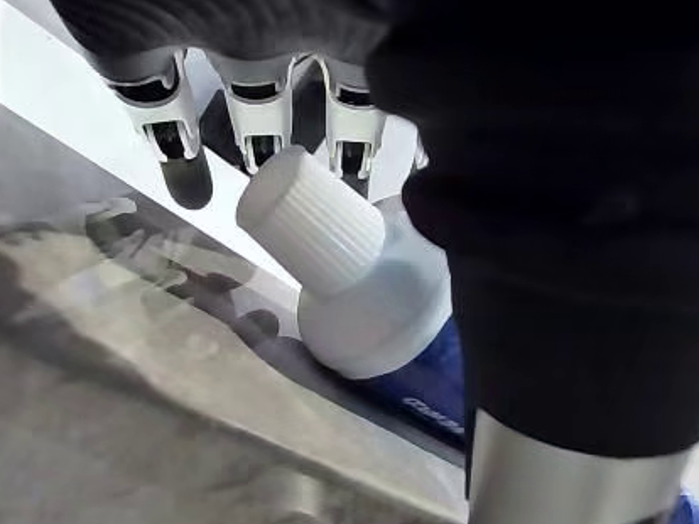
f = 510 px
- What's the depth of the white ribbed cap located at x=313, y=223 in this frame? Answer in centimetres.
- Looking through the camera, the white ribbed cap located at x=313, y=223 is about 11.2 cm away.
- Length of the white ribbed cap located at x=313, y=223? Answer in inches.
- Tip to tip, the white ribbed cap located at x=313, y=223 measures about 1.3 in.
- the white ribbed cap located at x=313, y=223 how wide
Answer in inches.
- In reality, the white ribbed cap located at x=313, y=223 is 0.9 in wide.
